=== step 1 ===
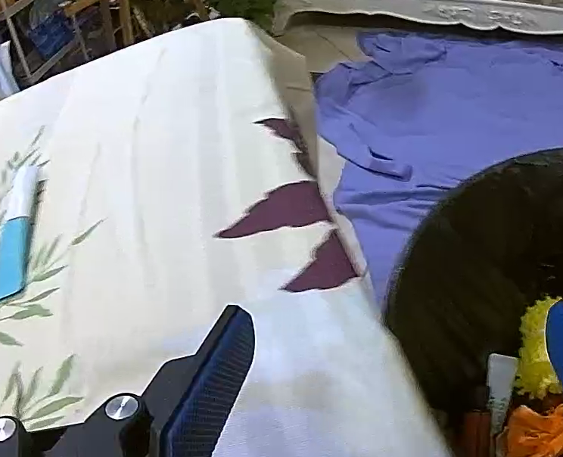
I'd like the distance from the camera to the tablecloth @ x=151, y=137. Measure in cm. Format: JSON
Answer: {"result_cm": 27.0}
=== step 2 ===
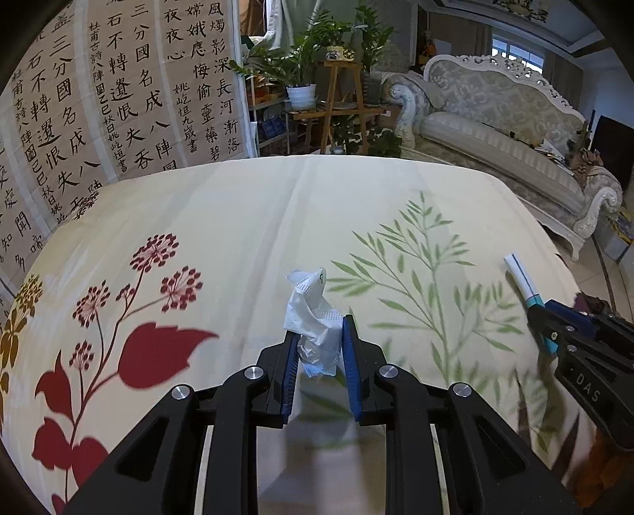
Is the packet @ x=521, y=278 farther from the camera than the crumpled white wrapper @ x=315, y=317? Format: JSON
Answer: {"result": true}
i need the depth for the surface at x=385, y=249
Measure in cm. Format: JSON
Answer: {"result_cm": 19.4}
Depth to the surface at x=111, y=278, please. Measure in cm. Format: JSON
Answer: {"result_cm": 17.2}
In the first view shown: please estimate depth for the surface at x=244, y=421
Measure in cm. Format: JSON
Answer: {"result_cm": 14.6}
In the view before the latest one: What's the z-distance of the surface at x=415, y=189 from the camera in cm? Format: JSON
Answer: {"result_cm": 103.6}
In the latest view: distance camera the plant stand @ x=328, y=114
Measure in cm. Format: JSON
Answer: {"result_cm": 106.6}
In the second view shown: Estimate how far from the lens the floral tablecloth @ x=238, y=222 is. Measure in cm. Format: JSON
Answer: {"result_cm": 22.1}
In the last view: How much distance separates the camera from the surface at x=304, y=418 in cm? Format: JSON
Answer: {"result_cm": 11.0}
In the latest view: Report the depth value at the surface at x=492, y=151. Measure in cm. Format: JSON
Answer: {"result_cm": 108.8}
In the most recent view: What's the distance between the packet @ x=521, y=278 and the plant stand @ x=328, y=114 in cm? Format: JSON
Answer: {"result_cm": 121.5}
